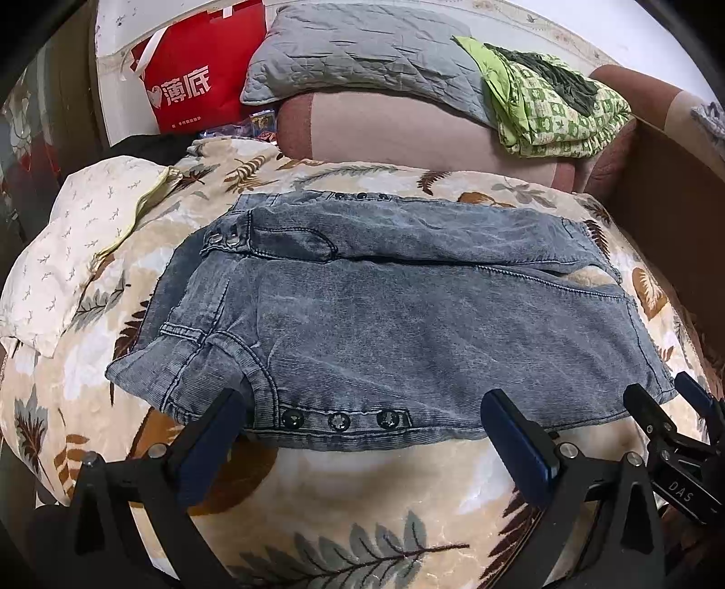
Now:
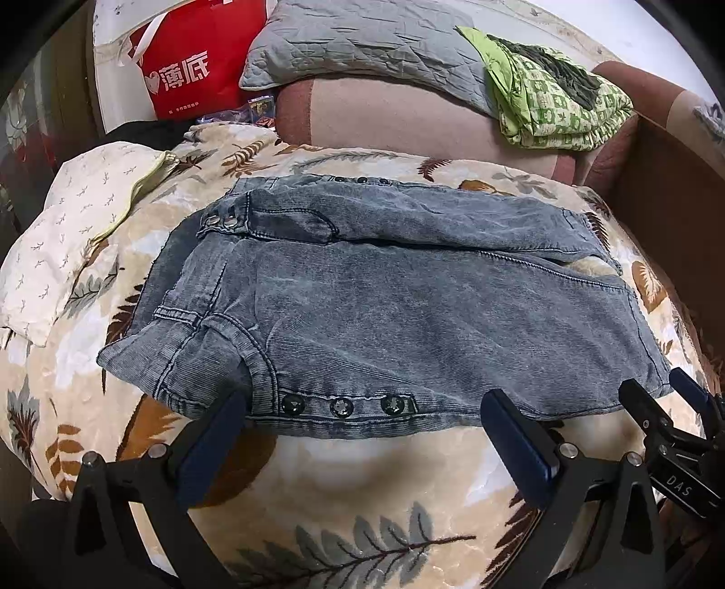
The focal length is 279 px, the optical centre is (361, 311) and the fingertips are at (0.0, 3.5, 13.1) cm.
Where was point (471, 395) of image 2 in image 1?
[463, 409]
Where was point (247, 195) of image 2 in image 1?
[248, 213]
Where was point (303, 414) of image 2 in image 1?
[302, 428]
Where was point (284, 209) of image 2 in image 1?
[284, 228]
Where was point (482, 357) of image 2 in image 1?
[476, 372]
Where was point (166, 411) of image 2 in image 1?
[172, 423]
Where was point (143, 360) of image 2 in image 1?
[150, 374]
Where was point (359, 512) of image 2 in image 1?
[355, 520]
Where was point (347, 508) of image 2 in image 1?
[345, 515]
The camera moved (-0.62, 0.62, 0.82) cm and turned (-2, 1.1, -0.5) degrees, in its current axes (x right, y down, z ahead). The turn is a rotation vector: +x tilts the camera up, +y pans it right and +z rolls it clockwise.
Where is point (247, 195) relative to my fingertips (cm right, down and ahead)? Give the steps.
In image 1: (248, 213)
Lens distortion: too large to triangulate
Depth by eye: about 26.9 cm
Right of the camera: about -12.5 cm
Down from the camera: about -12.7 cm
From the fingertips = (right, down, depth) - fingertips = (-12.5, -12.7, 26.9) - (0.0, 3.5, 13.1) = (-12.5, -16.2, 13.8) cm
Between the fingers? no
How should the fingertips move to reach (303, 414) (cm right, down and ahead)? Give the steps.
In image 1: (302, 428)
Lens distortion: small
Without the rotation = (302, 428) rotated by (2, -1.1, 0.5) degrees = (296, 417)
Parallax in x = 296 - 303 = -7 px, too small to triangulate
Depth by eye: about 15.8 cm
Right of the camera: about -3.5 cm
Down from the camera: about 6.3 cm
From the fingertips = (right, down, depth) - fingertips = (-3.5, 6.3, 15.8) - (0.0, 3.5, 13.1) = (-3.5, 2.8, 2.7) cm
Between the fingers? no
